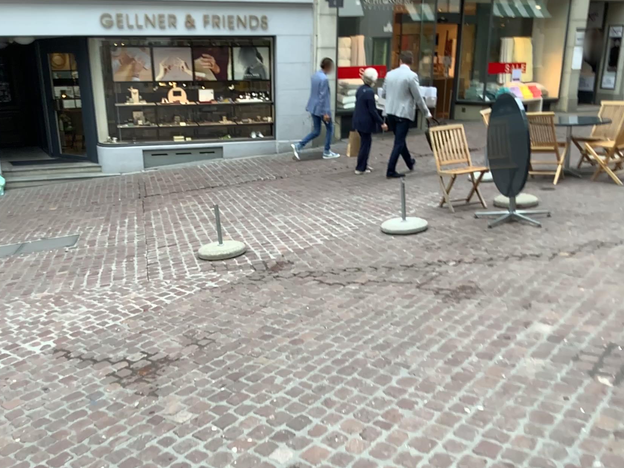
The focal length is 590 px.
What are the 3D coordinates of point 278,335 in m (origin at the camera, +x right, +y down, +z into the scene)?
(-0.20, 0.62, 3.61)

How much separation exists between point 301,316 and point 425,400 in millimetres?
1318

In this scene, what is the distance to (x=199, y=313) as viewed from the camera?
4130 mm

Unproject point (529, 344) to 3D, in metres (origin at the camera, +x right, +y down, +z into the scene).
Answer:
(1.16, 0.59, 3.20)

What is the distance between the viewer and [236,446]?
2.50 m

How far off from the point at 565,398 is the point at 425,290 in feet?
5.08

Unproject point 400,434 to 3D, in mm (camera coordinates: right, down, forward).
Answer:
(367, 840, 2489)

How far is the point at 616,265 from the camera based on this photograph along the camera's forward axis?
4314 mm

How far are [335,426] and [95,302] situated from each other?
106 inches

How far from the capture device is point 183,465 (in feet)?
7.86

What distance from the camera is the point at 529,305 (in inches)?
147

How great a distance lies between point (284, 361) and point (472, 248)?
7.75 feet

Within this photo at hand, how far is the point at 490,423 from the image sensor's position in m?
2.52

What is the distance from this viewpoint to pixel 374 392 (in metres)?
2.84

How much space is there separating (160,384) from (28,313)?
6.38 ft

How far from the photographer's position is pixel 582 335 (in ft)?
10.7

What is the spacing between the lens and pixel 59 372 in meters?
3.39
